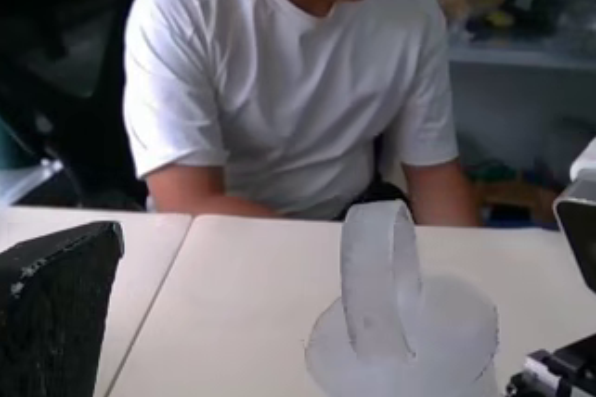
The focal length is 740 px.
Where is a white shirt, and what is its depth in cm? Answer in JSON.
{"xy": [249, 86], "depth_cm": 94.8}
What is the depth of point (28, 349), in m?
0.073
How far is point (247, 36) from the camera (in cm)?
92.6
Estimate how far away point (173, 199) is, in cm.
89.8
